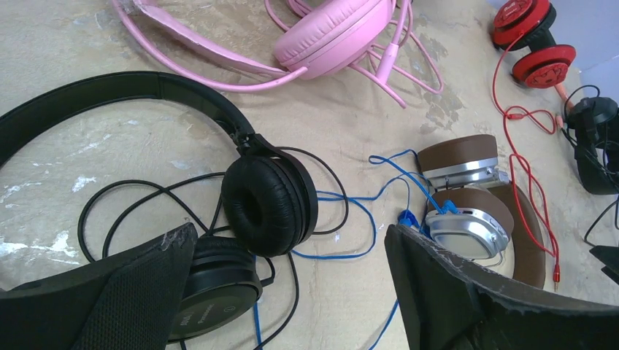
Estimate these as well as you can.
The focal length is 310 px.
### You're trying to reach the ear cup at <263, 203>. Move left or right?
left

### The pink headphones at <328, 41>: nearer than 60 millimetres to the end effector's fingertips?
No.

### Is the ear cup at <263, 203> beyond where the jaws end up after a 20 millimetres advance along their pointing direction?
Yes.

